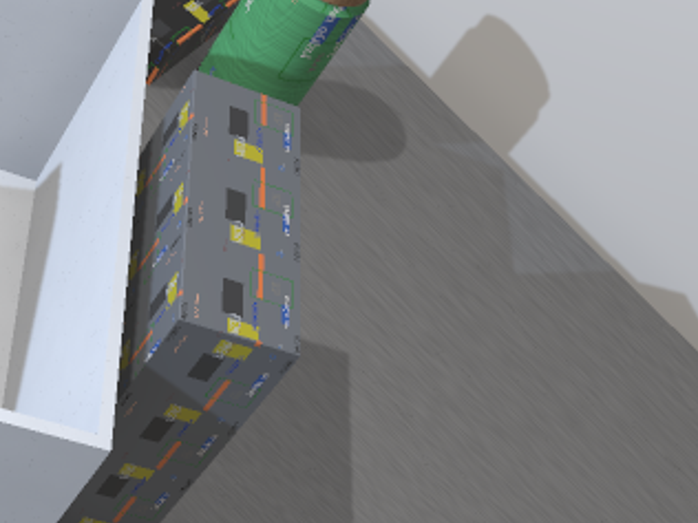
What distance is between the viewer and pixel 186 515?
0.927m

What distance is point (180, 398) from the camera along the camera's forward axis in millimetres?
783

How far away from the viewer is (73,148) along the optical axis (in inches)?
37.11

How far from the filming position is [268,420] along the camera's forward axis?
3.268ft

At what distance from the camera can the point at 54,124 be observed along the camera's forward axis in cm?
97.6

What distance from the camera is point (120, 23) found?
91.5 centimetres

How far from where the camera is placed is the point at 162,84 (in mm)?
1125

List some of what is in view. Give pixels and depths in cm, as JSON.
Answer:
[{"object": "box", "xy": [197, 303], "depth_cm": 74.7}, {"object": "jar", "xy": [294, 12], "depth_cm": 103.8}]
